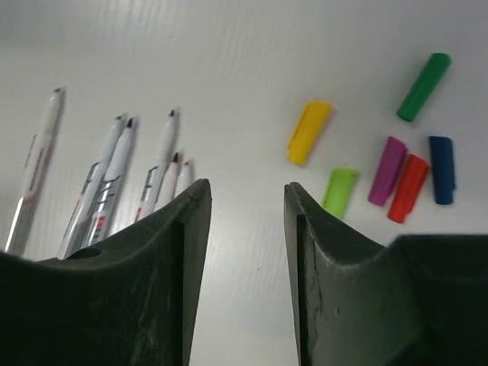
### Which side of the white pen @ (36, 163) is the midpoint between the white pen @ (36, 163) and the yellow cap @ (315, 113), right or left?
right

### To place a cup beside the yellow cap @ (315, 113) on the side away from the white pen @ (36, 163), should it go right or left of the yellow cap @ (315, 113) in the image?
right

